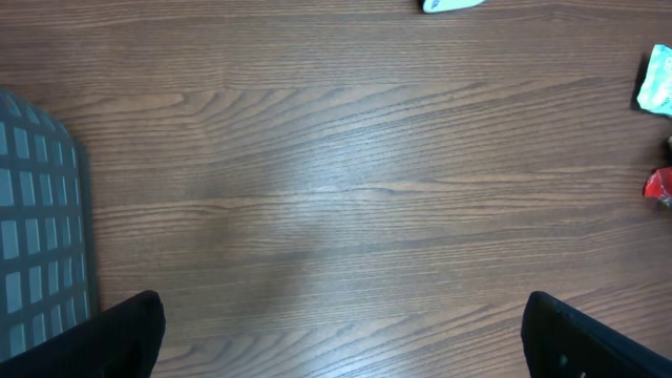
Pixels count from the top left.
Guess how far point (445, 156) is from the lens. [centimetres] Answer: 42.7 centimetres
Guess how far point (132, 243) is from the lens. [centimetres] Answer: 37.5 centimetres
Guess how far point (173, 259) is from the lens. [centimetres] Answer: 38.0 centimetres
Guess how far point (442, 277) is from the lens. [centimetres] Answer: 42.2 centimetres
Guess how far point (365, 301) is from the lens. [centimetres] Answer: 40.9 centimetres
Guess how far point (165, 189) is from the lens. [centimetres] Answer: 38.1 centimetres
